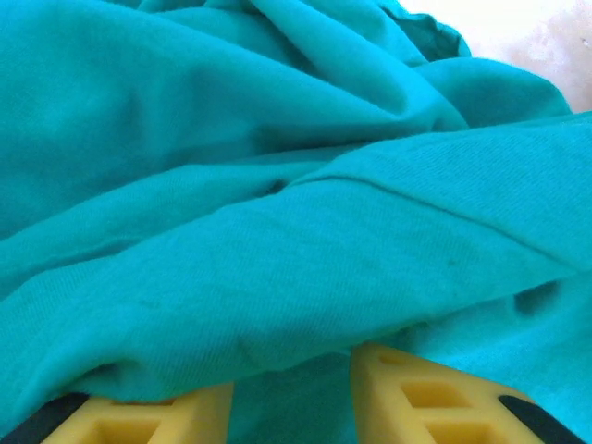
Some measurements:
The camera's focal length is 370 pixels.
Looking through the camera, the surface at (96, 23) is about 9.1 cm away.
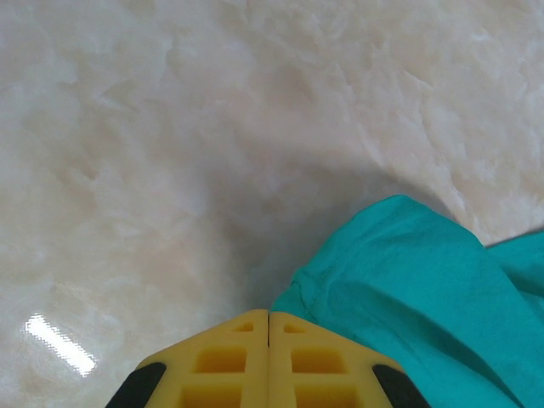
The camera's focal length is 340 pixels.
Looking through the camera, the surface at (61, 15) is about 16.6 cm away.
